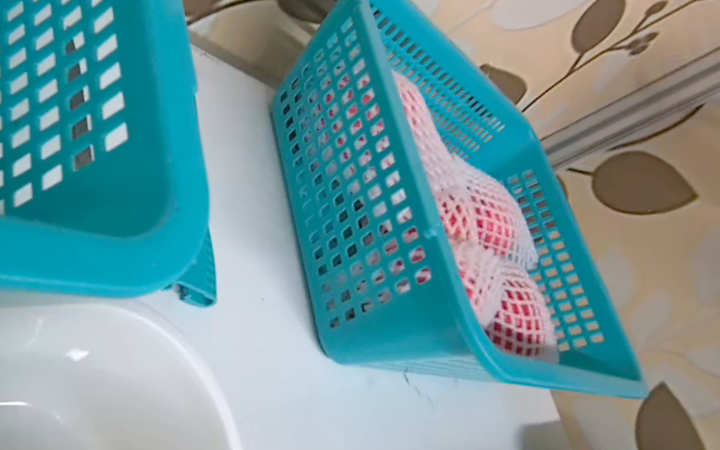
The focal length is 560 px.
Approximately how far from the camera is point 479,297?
37.8cm

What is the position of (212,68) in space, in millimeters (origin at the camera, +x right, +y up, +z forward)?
(-101, 100, 366)

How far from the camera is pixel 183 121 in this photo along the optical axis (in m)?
0.147

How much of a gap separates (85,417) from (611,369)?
1.520ft

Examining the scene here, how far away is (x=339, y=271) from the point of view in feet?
1.094

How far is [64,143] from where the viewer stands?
0.504 feet

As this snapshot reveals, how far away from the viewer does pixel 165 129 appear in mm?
140

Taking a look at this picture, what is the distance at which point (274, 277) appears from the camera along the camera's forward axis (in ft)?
1.095

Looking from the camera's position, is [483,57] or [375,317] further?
[483,57]

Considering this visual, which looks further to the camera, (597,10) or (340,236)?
(597,10)

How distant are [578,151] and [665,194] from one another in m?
0.097

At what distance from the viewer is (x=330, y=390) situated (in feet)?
1.103

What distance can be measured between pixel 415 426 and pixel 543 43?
0.354 metres

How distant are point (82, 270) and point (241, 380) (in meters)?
0.186

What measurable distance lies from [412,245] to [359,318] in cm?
5.2

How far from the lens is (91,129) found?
0.151 meters

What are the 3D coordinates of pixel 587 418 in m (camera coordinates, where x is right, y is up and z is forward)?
(0.247, -0.209, 0.733)

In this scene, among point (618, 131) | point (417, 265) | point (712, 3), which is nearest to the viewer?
point (417, 265)

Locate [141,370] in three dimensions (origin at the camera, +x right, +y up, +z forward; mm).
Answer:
(-72, -46, 173)

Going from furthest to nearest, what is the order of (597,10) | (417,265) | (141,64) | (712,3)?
1. (712,3)
2. (597,10)
3. (417,265)
4. (141,64)

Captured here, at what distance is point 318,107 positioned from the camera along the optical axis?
1.208ft

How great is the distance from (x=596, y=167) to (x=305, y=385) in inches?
22.41

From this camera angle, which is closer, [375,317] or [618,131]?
[375,317]
